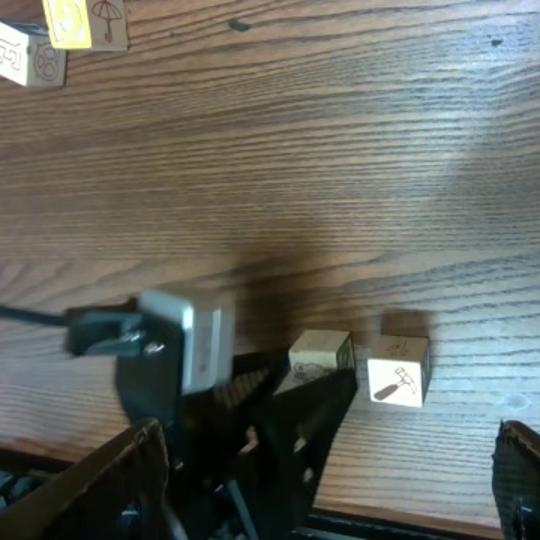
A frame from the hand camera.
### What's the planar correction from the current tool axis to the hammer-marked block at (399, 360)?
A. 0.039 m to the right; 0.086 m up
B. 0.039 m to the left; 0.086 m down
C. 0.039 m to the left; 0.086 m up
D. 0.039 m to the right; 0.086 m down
D

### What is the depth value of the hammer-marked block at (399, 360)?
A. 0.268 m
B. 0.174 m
A

